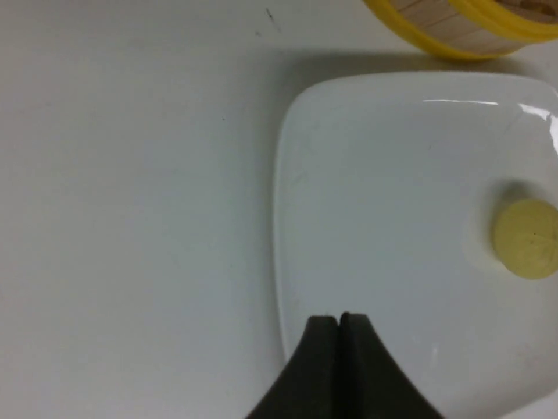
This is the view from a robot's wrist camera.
(1) What distance is there between the surface at x=469, y=331 and the bun near x=530, y=238?
Solution: 8 centimetres
(2) Of the surface at x=258, y=123 and the bun near x=530, y=238, which sits deeper in the scene?
Solution: the bun near x=530, y=238
(3) Tell me if the surface at x=469, y=331 is beyond 15 centimetres from the camera.
Solution: yes
(4) Find the distance between the surface at x=272, y=83 and the surface at x=283, y=253.
Solution: 10 centimetres
